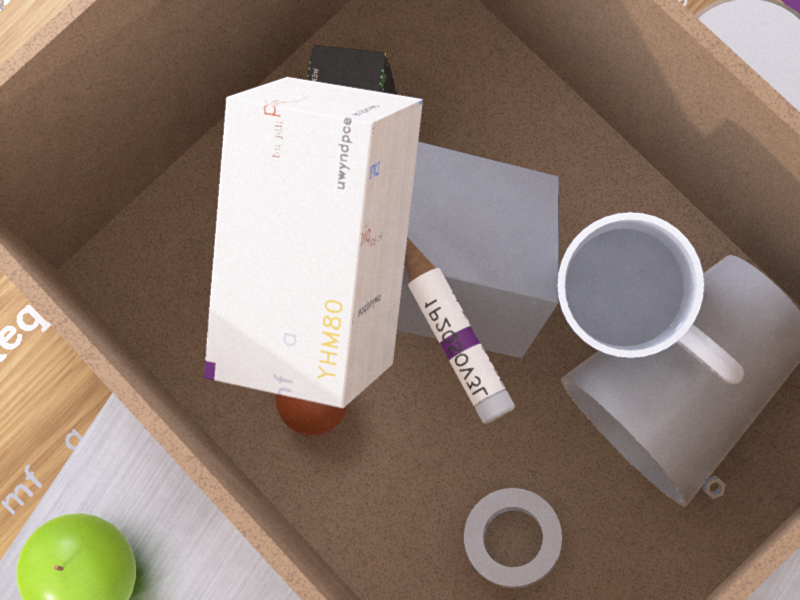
**Could you tell me the width of the roll of tape? Tell me briefly.**
Best guess: 5.1 cm.

**What's nearer the camera in this picture, the mug at <638, 291> or the box at <310, 238>? Answer in a sentence.**
The box is closer to the camera.

